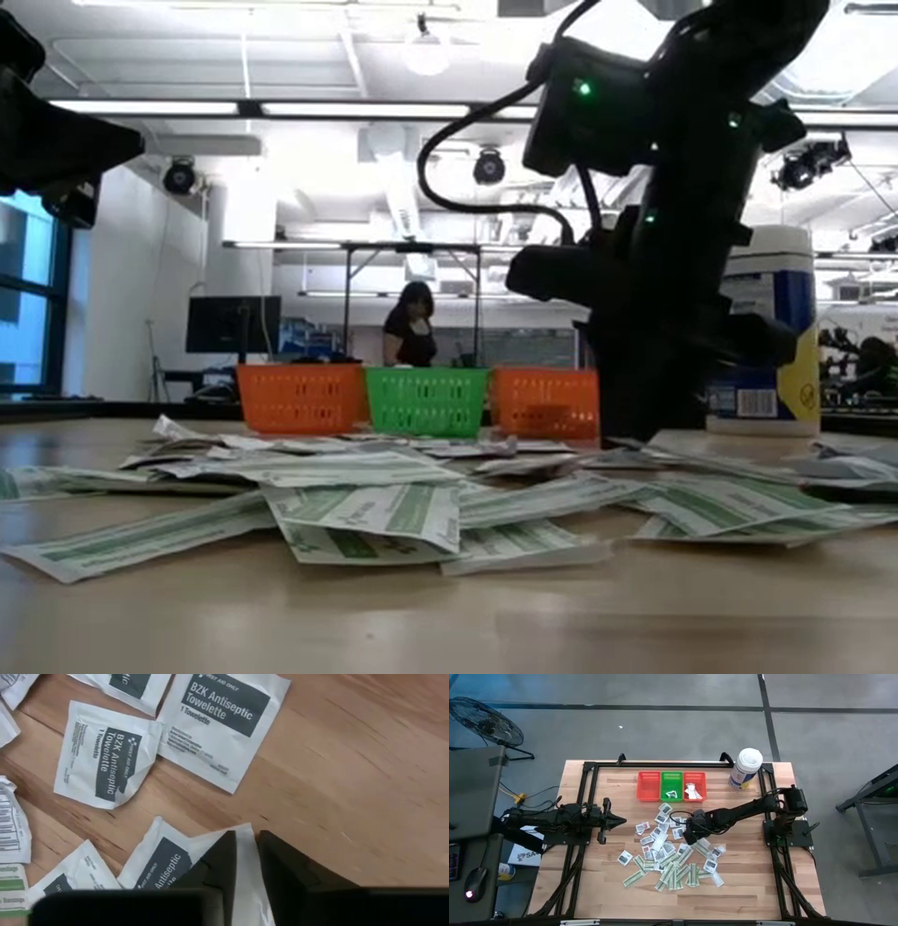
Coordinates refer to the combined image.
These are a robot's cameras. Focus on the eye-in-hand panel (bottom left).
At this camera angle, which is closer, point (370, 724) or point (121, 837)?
point (370, 724)

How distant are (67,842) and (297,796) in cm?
12.6

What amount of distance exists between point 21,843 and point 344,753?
0.582 feet

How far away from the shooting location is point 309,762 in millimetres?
100

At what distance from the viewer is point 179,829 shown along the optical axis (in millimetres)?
114

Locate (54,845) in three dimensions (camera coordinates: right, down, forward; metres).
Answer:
(-0.098, 0.025, 0.128)

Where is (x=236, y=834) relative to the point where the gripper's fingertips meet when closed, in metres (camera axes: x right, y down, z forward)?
(-0.007, -0.002, 0.000)

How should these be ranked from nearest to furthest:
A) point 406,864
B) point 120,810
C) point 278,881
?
1. point 278,881
2. point 406,864
3. point 120,810

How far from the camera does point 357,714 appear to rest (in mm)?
95

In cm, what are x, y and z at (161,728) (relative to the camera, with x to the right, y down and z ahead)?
(-3.2, -3.5, 10.9)

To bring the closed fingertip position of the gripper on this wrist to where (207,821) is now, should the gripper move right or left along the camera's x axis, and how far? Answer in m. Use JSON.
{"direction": "left", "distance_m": 0.020}

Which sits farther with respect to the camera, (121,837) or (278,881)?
(121,837)

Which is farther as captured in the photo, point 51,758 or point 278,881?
point 51,758

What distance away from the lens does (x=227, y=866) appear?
0.070 metres

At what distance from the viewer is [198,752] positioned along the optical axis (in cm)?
10.7

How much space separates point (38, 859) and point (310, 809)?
15.3 centimetres

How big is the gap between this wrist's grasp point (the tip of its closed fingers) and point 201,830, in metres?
0.024

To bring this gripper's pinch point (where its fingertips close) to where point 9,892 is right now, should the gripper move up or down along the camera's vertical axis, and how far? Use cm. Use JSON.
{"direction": "down", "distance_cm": 3.6}

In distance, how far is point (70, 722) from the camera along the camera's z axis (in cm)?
11.7

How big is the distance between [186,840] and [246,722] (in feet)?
0.208

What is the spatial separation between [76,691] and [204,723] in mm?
70

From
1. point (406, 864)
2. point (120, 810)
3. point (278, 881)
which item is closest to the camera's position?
point (278, 881)

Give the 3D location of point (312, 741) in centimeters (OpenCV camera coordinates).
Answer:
(3.7, -2.6, 9.9)

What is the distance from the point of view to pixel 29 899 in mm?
135

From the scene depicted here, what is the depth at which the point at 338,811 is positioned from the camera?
0.100 metres

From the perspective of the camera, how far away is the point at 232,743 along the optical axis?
0.342 ft

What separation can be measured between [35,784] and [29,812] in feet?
0.057
